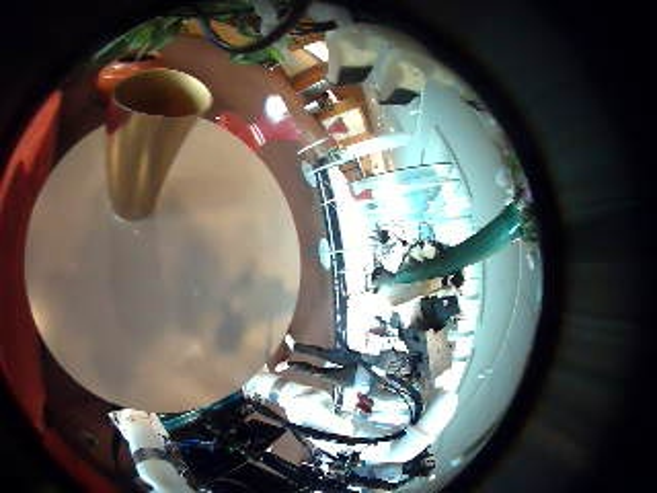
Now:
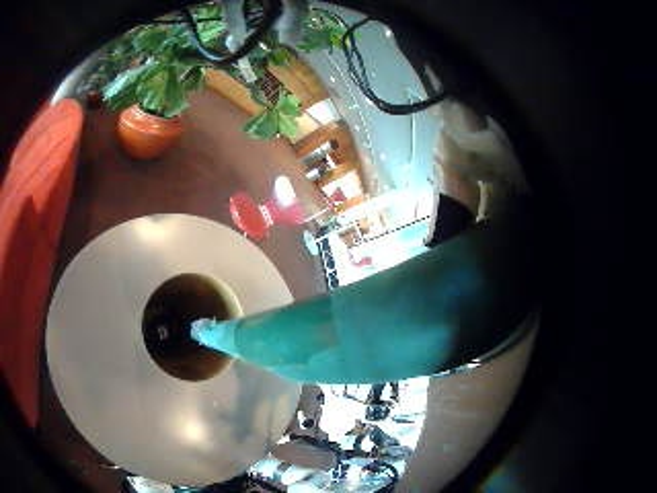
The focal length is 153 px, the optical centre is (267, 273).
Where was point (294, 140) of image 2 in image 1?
[291, 74]
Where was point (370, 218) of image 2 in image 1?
[373, 157]
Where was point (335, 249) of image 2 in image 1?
[335, 181]
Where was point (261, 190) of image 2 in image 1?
[253, 117]
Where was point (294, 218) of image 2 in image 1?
[288, 135]
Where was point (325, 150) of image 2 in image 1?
[325, 85]
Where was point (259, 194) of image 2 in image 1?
[251, 120]
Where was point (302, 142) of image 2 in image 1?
[300, 76]
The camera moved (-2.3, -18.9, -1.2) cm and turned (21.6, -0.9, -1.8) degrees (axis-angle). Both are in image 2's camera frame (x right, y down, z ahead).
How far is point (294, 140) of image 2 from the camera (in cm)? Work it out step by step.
Match in image 1: (291, 74)
Lens distortion: too large to triangulate
Depth ≈ 571.4 cm
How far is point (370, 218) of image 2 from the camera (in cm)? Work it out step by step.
Match in image 1: (373, 157)
Lens distortion: too large to triangulate
Depth ≈ 465.3 cm
